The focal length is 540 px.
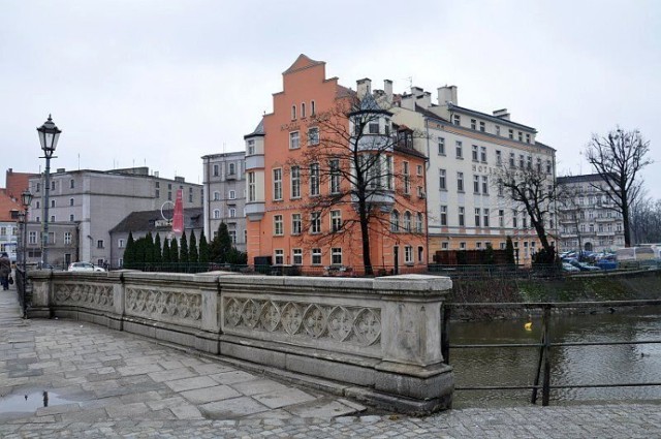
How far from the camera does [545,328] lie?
5.96 meters

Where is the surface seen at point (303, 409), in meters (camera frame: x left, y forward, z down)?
(0.28, 5.51, 1.92)

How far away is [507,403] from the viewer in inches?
288

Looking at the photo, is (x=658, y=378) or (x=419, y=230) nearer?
(x=658, y=378)

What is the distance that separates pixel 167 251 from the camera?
53.0 metres

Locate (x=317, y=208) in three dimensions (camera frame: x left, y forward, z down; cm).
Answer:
(88, 3697, -77)

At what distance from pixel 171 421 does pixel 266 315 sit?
7.54 feet

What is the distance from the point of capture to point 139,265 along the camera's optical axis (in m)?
53.2

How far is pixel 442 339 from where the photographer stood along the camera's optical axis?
5.74 meters

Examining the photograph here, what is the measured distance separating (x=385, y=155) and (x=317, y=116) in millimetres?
6067

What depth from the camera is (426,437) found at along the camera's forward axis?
183 inches

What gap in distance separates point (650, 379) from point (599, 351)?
4522 millimetres

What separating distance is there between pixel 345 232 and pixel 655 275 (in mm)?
30752

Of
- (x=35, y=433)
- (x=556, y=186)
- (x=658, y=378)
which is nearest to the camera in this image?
(x=35, y=433)

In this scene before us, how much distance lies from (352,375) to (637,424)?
277 cm

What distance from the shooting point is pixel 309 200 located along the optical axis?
139 ft

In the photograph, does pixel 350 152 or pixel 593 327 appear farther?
pixel 350 152

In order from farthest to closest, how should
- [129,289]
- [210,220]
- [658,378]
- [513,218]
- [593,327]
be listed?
1. [210,220]
2. [513,218]
3. [593,327]
4. [658,378]
5. [129,289]

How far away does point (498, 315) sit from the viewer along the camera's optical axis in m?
30.8

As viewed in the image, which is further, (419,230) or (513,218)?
(513,218)

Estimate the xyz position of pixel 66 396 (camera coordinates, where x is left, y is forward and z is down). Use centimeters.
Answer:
(300, 620, 201)

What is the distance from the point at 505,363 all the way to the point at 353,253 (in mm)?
25001

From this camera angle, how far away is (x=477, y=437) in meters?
4.63
